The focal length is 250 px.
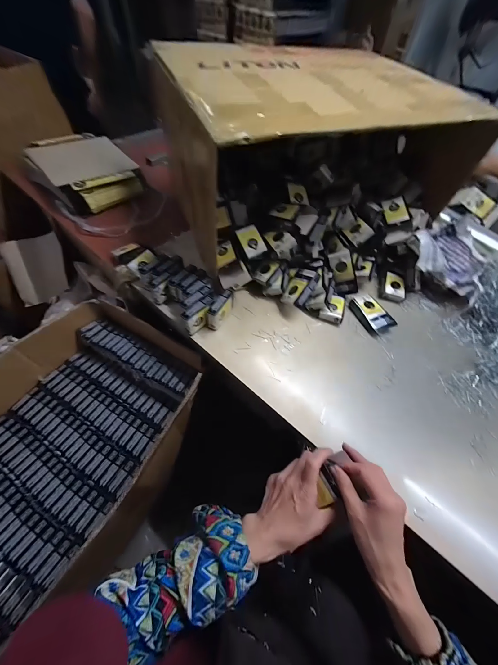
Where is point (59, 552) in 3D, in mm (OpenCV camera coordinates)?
(-334, 386, 434)

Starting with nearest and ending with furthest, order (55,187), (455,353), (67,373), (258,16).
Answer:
1. (455,353)
2. (67,373)
3. (55,187)
4. (258,16)

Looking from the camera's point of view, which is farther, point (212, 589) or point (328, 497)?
point (328, 497)

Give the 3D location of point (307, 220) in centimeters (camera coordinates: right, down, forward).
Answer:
(11.9, -22.9, 50.8)

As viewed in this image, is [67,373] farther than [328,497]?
Yes

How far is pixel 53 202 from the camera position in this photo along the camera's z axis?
2.397ft

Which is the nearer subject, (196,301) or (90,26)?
(196,301)

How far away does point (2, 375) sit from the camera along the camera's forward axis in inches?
20.79

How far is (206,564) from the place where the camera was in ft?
0.95

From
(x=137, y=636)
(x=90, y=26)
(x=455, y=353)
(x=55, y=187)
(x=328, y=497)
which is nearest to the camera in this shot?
(x=137, y=636)

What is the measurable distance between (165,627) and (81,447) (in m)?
0.39

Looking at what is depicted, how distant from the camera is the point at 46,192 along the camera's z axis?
73.5 centimetres

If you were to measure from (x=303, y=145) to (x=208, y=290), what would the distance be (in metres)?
0.44

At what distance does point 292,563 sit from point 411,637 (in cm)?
26.1

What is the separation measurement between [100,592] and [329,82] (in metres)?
0.84

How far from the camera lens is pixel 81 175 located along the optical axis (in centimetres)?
76.5

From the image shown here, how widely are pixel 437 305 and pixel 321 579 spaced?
1.987 feet

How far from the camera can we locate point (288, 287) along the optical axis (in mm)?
554

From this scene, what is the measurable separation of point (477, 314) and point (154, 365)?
733 millimetres

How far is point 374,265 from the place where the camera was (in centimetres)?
62.3

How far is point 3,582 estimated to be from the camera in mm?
453

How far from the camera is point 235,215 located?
0.54 metres

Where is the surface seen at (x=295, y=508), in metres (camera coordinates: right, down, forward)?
(0.060, 0.225, 0.317)
